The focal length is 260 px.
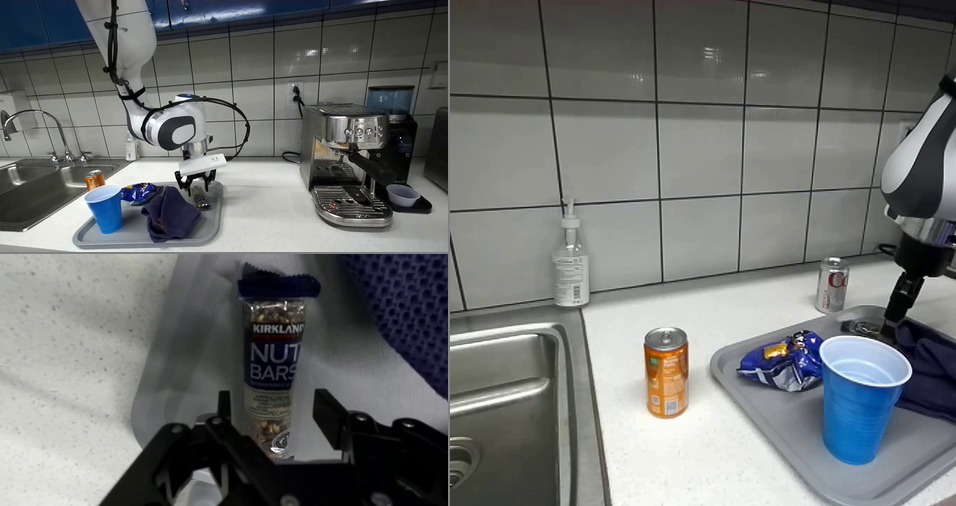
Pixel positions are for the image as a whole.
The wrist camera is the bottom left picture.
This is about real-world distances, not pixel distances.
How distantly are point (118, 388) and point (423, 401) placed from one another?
23.3 cm

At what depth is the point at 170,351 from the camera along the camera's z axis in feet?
0.547

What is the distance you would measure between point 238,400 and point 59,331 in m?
0.132

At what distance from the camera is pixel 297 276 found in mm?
138

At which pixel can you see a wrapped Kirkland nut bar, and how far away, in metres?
(273, 358), 0.157 metres

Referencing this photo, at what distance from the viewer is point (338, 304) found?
161mm

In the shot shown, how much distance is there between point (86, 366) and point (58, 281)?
5.8cm

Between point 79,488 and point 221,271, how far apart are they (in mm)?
240

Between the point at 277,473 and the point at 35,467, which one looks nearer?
the point at 277,473

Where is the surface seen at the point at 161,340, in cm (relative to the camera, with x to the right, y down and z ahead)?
(-3.9, -2.2, 15.6)

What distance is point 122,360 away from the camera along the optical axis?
181mm

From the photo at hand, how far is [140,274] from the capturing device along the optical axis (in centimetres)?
15.3

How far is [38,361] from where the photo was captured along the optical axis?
18.1 cm

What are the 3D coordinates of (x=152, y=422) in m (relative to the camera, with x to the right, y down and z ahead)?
(-0.057, 0.035, 0.196)

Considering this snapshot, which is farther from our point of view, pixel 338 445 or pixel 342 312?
pixel 342 312

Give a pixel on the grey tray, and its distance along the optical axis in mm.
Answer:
(336, 369), 183 mm

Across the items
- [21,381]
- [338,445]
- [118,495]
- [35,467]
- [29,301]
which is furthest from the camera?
[35,467]

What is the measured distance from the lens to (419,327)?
0.121 m

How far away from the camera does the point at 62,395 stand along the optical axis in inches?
7.69
